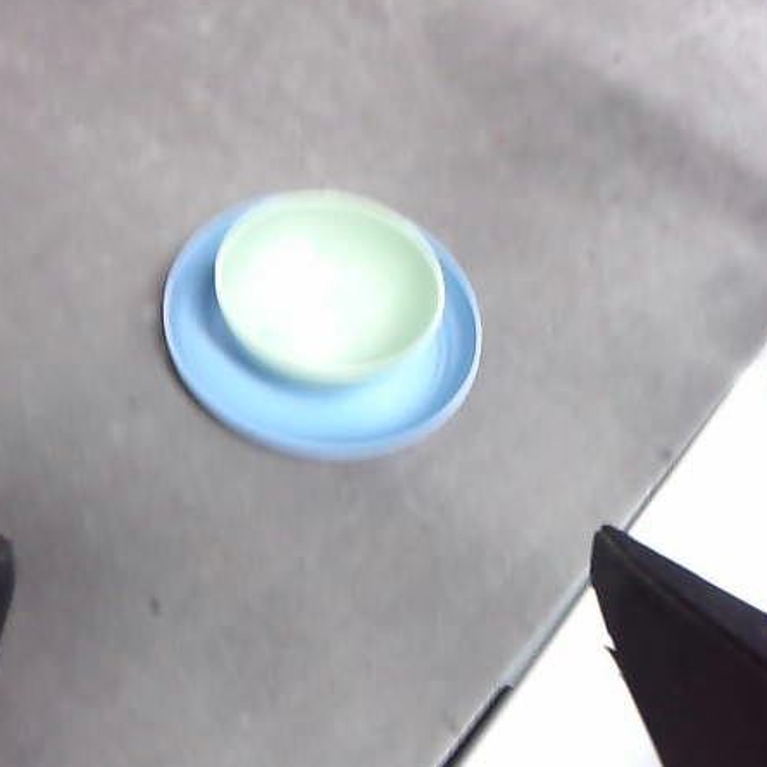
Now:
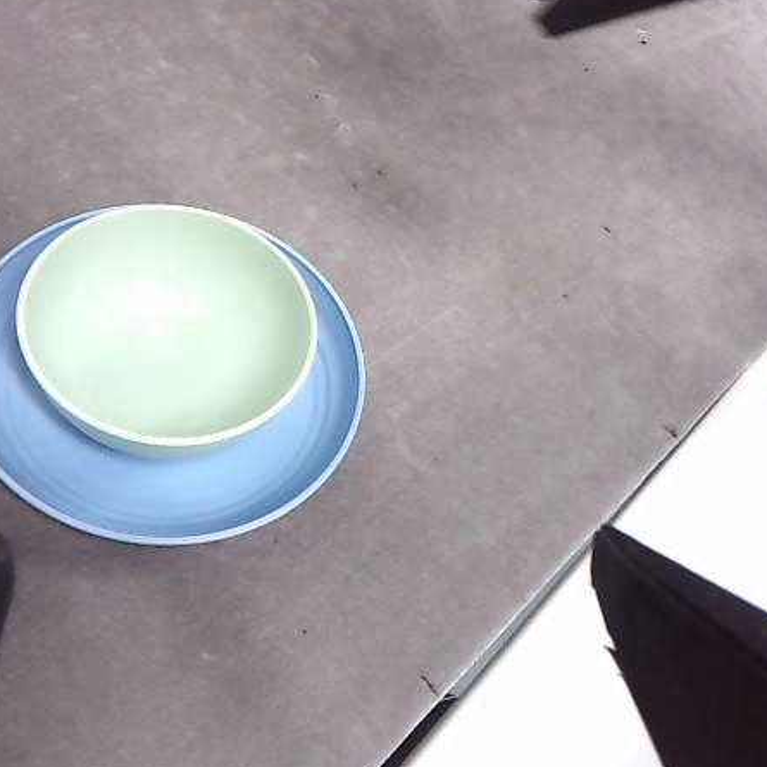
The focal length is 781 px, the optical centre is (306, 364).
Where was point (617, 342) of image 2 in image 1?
[609, 370]
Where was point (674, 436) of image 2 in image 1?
[668, 458]
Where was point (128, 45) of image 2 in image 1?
[124, 133]
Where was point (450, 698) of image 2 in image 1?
[472, 735]
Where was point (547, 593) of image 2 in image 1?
[555, 626]
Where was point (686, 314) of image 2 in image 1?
[675, 334]
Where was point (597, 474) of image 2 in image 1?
[596, 505]
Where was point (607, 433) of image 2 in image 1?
[604, 463]
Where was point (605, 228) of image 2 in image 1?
[591, 255]
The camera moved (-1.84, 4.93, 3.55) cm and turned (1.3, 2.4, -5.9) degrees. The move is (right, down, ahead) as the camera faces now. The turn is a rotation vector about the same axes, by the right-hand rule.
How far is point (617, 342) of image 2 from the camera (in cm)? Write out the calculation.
In image 1: (609, 370)
Lens distortion: small
Corrected for the turn = (609, 370) rotated by (-1.3, -2.4, 5.9) degrees = (569, 416)
Disparity in y = 416 - 342 = 74 px
Pixels from centre = 416 - 364 = 52 px
Depth = (focal length * move down - pixels from centre * move ahead) / disparity = (781 * 4.93 - 52 * 3.55) / 74 = (3850.33 - 184.6) / 74 = 3665.73 / 74 = 49.5 cm
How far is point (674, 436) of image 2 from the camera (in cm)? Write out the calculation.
In image 1: (668, 458)
Lens distortion: small
Corrected for the turn = (668, 458) rotated by (-1.3, -2.4, 5.9) degrees = (618, 509)
Disparity in y = 509 - 436 = 73 px
Pixels from centre = 509 - 364 = 145 px
Depth = (focal length * move down - pixels from centre * move ahead) / disparity = (781 * 4.93 - 145 * 3.55) / 73 = (3850.33 - 514.75) / 73 = 3335.58 / 73 = 45.7 cm
